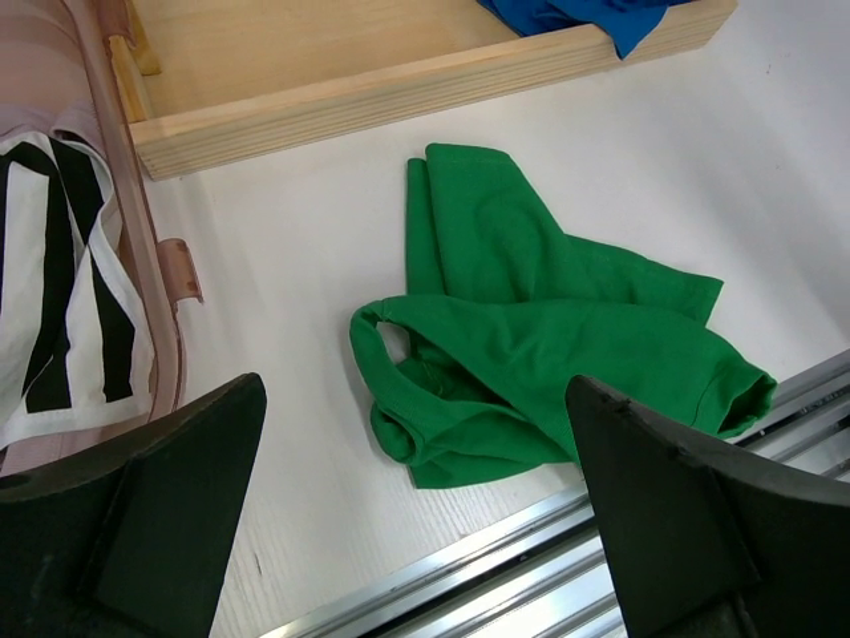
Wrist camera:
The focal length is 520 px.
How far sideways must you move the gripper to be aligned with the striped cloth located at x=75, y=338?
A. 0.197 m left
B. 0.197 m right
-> A. 0.197 m left
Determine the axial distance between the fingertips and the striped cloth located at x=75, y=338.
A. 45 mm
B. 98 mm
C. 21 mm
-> B. 98 mm
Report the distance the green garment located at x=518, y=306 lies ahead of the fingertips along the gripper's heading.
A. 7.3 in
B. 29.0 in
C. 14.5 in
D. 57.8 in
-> A. 7.3 in
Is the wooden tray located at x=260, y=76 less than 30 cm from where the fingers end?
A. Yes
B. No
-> B. No
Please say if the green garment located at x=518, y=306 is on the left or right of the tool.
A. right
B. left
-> A. right
